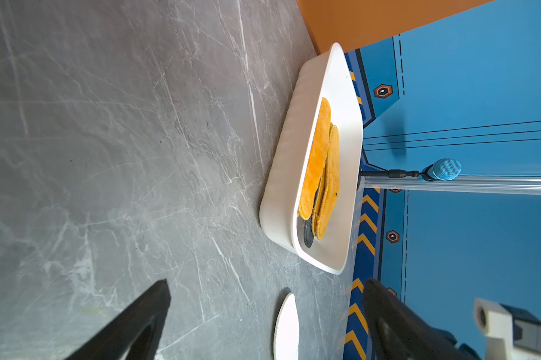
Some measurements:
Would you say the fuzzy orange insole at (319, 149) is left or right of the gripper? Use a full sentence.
Relative to the end effector, the fuzzy orange insole at (319, 149) falls on the right.
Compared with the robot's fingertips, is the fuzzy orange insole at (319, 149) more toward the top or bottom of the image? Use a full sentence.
The fuzzy orange insole at (319, 149) is closer to the top edge than the robot's fingertips.
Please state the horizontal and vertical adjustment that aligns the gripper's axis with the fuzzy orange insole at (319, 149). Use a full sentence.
Aligning the claw with the fuzzy orange insole at (319, 149) in the gripper frame takes 9.0 cm right and 3.0 cm down.
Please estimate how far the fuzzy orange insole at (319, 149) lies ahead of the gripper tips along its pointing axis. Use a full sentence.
The gripper's remaining advance to be level with the fuzzy orange insole at (319, 149) is 27.3 cm.
